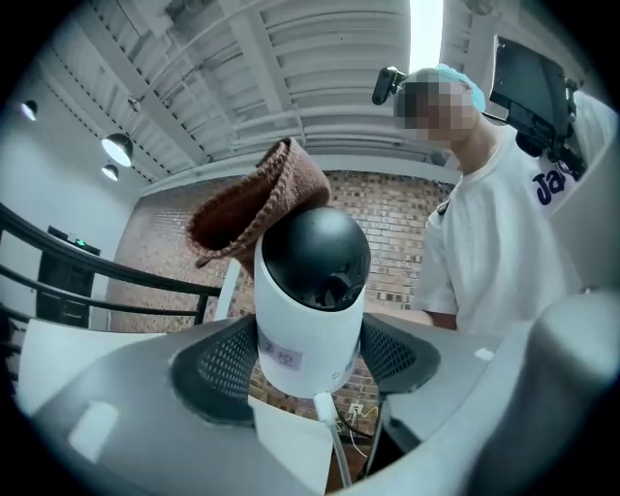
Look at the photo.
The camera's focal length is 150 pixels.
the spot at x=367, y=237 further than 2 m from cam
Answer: Nope
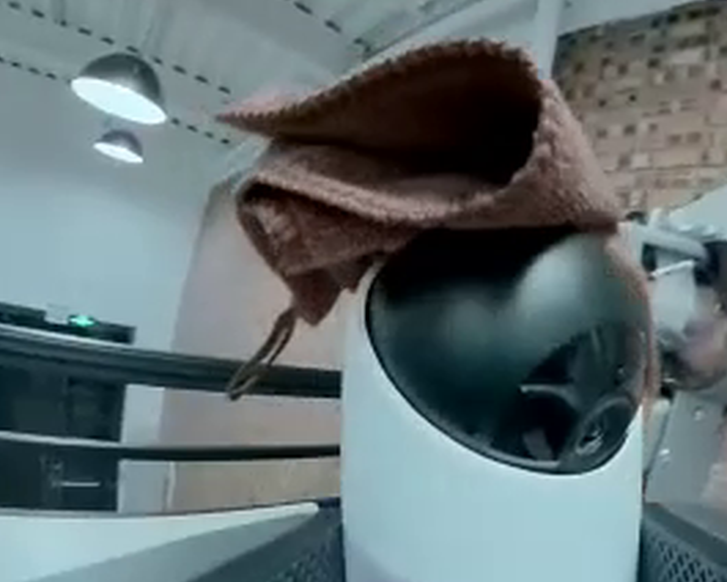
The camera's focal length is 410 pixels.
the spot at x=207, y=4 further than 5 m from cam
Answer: Nope
